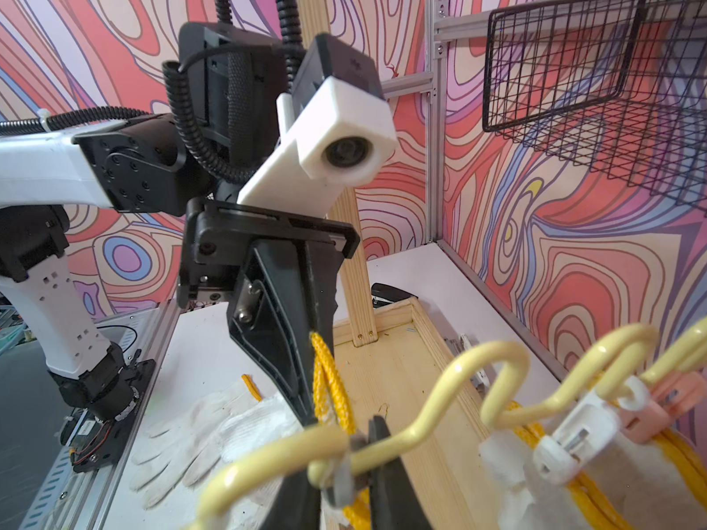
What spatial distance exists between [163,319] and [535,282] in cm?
84.0

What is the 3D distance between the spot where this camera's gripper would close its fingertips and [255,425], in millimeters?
474

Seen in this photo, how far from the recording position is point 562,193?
17.69 inches

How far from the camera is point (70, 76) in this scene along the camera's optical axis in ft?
1.771

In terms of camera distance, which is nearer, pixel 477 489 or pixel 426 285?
pixel 477 489

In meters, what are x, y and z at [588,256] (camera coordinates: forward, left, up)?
(0.430, -0.336, 0.012)

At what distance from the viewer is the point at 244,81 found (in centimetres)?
18.0

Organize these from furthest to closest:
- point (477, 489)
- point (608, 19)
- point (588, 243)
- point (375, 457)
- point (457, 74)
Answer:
point (457, 74) → point (588, 243) → point (477, 489) → point (608, 19) → point (375, 457)

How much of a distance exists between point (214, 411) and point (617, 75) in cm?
71.4

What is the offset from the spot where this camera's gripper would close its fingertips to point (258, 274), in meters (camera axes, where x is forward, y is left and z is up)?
(0.059, 0.049, 0.046)

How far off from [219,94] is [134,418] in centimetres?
58.3

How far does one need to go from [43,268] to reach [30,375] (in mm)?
496

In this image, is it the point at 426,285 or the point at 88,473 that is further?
the point at 426,285

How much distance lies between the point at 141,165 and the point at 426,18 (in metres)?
0.647

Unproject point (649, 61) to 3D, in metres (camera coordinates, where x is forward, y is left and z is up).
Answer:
(0.302, -0.297, 0.190)

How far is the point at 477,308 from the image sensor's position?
2.038 ft

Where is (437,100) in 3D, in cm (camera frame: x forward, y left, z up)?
(68.5, -19.3, 35.2)

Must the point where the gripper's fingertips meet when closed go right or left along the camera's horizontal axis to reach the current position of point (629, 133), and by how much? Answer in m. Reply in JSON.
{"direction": "right", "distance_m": 0.307}

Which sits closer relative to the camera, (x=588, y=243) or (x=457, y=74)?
(x=588, y=243)

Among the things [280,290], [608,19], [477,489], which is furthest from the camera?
[477,489]

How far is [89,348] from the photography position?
18.25 inches

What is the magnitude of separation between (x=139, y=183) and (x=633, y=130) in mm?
494

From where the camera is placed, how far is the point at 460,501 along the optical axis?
373mm

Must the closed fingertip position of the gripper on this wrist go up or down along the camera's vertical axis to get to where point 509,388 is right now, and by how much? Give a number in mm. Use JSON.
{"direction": "up", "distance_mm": 18}

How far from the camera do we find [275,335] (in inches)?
6.47

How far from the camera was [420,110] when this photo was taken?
2.317 feet

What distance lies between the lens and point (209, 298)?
181 millimetres
